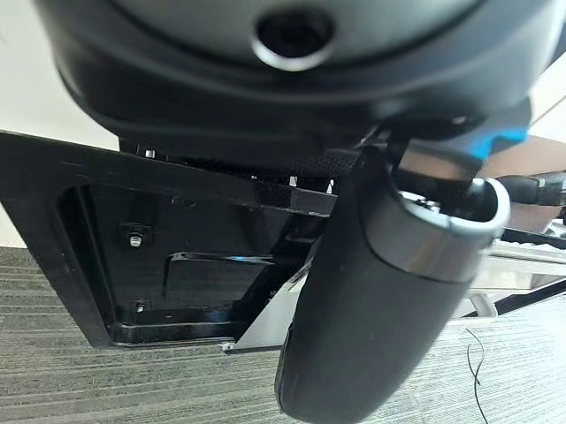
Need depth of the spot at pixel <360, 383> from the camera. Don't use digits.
Three inches
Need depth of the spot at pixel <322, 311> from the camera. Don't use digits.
Three inches
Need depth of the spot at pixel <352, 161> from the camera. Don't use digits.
Three inches
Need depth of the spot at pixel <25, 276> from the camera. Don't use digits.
Twenty-three inches
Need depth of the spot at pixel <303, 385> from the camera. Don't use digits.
Three inches
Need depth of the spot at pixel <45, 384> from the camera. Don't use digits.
Twenty inches
